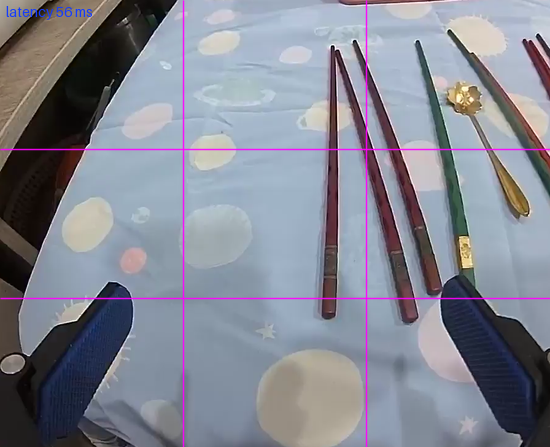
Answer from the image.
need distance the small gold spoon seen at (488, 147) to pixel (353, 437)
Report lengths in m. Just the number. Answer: 0.199
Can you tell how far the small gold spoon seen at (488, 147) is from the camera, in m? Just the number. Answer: 0.224
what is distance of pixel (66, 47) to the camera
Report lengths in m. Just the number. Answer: 0.296
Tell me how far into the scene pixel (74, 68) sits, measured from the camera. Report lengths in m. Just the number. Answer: 0.620
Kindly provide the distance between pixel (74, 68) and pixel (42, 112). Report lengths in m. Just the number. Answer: 0.111
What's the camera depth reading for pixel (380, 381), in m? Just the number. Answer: 0.170
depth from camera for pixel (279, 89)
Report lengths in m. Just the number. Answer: 0.294
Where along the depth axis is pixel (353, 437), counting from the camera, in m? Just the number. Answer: 0.158
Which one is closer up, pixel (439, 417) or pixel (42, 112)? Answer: pixel (439, 417)
